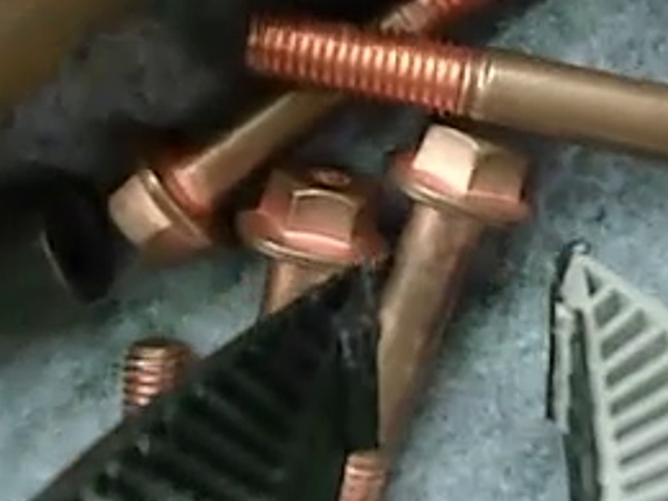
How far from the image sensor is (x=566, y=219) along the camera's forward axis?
15.4 cm

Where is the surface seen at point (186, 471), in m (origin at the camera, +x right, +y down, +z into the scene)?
(-0.012, 0.018, 0.100)

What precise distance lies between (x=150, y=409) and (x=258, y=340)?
0.013 metres

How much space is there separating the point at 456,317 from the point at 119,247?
4.8 cm

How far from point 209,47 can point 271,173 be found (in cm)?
2.1

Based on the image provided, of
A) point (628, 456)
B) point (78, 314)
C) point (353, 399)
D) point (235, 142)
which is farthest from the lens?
point (78, 314)

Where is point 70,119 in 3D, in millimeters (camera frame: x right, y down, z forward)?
(-37, -19, 165)

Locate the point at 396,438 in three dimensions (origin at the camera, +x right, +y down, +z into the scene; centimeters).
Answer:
(0.9, 2.5, 16.1)

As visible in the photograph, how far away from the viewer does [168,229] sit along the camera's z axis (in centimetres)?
15.0

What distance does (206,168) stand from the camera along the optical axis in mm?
150

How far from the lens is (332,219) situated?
0.147m

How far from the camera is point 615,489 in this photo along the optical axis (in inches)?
3.65

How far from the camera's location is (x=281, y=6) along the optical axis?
15.6 cm

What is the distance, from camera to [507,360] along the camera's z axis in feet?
0.520

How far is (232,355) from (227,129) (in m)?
0.045

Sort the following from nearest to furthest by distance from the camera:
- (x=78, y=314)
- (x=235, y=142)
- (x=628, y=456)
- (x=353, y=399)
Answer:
(x=628, y=456) < (x=353, y=399) < (x=235, y=142) < (x=78, y=314)

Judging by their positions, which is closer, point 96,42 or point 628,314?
point 628,314

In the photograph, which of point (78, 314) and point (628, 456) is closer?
point (628, 456)

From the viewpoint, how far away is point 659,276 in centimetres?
15.3

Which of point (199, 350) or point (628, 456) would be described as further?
point (199, 350)

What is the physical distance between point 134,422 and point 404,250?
0.053 m

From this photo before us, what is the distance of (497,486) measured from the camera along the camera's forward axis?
16.2 centimetres
